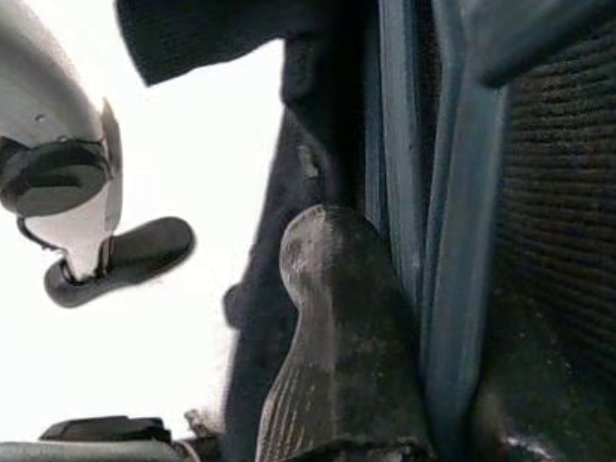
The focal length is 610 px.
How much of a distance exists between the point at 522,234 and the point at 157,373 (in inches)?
25.33

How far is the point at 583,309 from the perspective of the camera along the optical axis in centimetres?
6.8

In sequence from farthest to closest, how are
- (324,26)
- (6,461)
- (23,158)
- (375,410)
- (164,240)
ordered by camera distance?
(164,240)
(23,158)
(6,461)
(324,26)
(375,410)

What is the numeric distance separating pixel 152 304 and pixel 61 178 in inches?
13.06

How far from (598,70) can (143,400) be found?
661 millimetres

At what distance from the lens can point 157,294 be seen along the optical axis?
2.296 ft

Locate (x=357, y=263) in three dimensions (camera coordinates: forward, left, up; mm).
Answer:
(75, -6, -4)

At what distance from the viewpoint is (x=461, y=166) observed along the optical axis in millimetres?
57

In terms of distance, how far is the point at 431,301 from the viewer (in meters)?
0.061

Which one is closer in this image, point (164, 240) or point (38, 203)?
point (38, 203)

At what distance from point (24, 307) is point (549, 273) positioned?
2.374 feet

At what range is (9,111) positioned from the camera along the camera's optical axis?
326 millimetres

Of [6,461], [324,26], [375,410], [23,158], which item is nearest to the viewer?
[375,410]

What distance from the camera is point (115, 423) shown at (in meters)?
0.374

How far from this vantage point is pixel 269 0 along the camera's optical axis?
97 mm

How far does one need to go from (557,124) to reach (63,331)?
699mm

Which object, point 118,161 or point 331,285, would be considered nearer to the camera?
point 331,285

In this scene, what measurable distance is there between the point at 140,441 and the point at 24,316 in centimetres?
41.0

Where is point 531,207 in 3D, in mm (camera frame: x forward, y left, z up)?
(77, -29, 3)

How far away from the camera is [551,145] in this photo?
0.245 ft

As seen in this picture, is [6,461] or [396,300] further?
[6,461]

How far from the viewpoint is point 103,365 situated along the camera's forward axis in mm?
671

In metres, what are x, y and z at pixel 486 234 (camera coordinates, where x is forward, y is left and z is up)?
(0.057, -0.017, 0.000)
